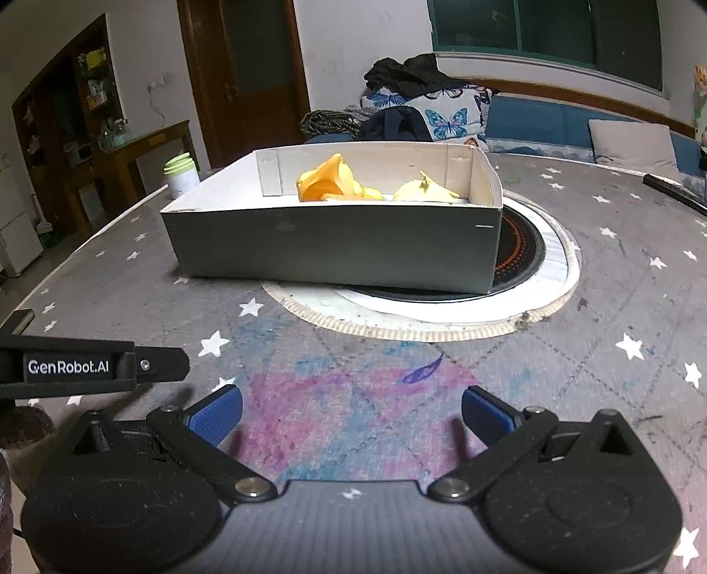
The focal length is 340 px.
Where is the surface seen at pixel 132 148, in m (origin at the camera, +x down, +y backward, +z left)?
(-0.917, -1.713, 1.411)

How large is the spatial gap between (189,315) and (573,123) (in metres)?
2.123

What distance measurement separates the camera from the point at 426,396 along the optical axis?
175mm

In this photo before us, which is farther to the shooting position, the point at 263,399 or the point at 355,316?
the point at 355,316

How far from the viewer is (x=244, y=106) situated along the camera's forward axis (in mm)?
2225

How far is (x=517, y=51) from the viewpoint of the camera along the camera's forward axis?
1.925m

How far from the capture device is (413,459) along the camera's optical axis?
0.146 meters

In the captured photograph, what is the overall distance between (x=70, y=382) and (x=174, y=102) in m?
2.766

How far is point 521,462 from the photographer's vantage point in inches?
2.48

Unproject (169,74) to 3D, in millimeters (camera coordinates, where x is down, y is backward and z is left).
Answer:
(-1636, -1914, 1375)

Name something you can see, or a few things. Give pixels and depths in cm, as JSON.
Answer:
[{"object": "star-print table", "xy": [626, 310], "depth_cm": 20.3}]

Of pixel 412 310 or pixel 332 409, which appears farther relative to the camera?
pixel 412 310

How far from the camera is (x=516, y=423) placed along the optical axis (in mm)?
88

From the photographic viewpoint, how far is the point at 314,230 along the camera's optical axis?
0.795ft

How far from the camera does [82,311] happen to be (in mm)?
295

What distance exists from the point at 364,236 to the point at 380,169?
0.192 m

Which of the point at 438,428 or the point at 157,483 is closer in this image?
the point at 157,483

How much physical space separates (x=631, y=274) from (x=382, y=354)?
24.9cm
